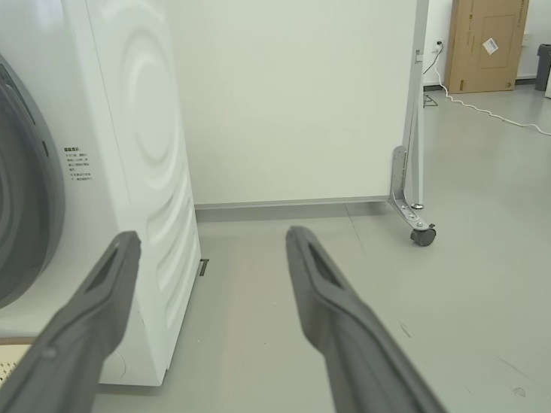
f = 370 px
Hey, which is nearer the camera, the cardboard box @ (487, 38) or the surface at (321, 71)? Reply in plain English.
It looks like the surface at (321, 71) is nearer.
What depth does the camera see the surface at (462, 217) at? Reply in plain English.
That's 1.205 metres.
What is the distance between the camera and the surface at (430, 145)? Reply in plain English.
It's about 1.840 metres away.
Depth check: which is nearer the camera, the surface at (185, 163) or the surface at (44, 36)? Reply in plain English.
The surface at (44, 36), by the look of it.
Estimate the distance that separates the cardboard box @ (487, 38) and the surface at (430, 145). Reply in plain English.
Approximately 1.514 metres.
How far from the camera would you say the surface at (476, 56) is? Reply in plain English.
The surface at (476, 56) sits about 2.825 metres away.
